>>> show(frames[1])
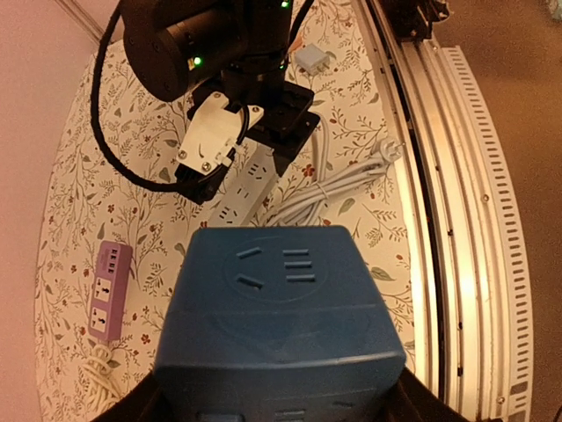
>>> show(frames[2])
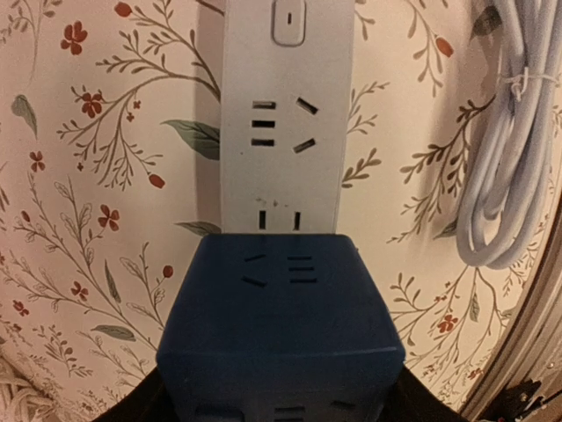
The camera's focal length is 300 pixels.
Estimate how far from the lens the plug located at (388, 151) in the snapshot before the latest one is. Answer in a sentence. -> The picture puts the plug located at (388, 151) in the snapshot before the latest one at a depth of 390 millimetres.
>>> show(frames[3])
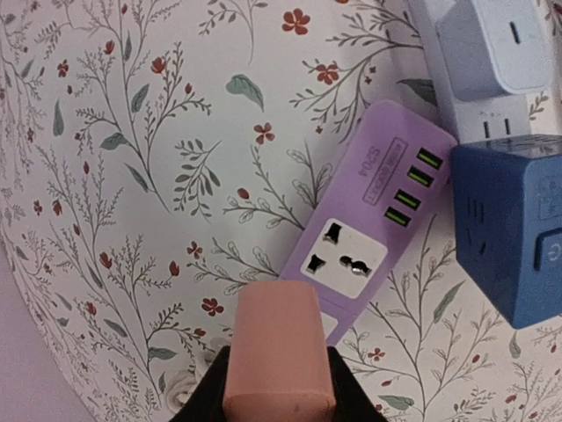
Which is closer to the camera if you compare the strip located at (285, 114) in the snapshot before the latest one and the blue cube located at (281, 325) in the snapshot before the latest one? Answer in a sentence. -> The nearer to the camera, of the strip located at (285, 114) in the snapshot before the latest one and the blue cube located at (281, 325) in the snapshot before the latest one, is the blue cube.
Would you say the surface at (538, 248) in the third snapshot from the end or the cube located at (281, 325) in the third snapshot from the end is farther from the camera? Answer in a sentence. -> Between the surface at (538, 248) in the third snapshot from the end and the cube located at (281, 325) in the third snapshot from the end, the one lying at greater depth is the surface at (538, 248) in the third snapshot from the end.
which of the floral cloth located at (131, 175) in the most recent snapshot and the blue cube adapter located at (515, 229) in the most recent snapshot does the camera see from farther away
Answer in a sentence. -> Of the floral cloth located at (131, 175) in the most recent snapshot and the blue cube adapter located at (515, 229) in the most recent snapshot, the one farther from the camera is the floral cloth.
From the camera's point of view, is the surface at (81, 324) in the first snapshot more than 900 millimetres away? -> no
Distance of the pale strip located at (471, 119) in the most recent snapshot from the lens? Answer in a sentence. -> From the look of it, the pale strip located at (471, 119) in the most recent snapshot is 115 millimetres from the camera.
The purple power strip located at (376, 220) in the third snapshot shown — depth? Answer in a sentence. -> Along the camera's viewing axis, the purple power strip located at (376, 220) in the third snapshot shown is 136 millimetres out.
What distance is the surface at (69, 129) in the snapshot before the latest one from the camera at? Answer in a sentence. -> The surface at (69, 129) in the snapshot before the latest one is at a depth of 120 millimetres.
